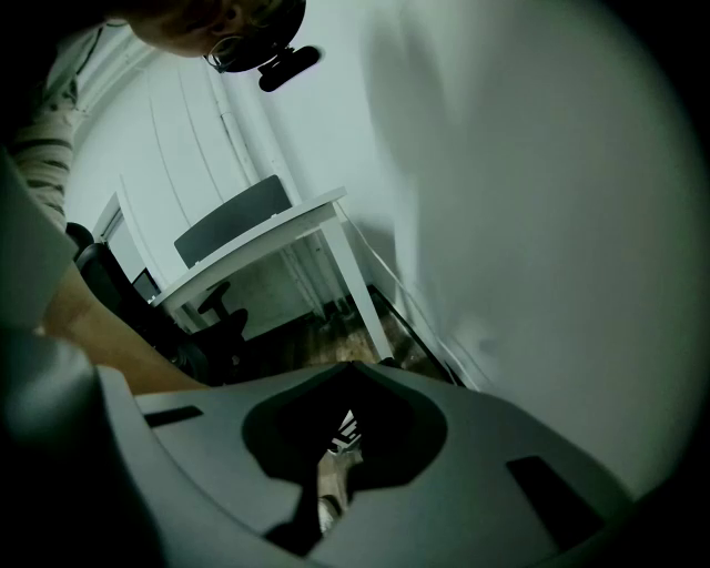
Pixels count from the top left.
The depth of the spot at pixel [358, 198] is 68 centimeters.
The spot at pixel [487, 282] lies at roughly 25 centimeters from the camera.
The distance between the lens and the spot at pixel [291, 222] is 38 centimeters.
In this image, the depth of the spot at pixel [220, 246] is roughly 82 centimeters.
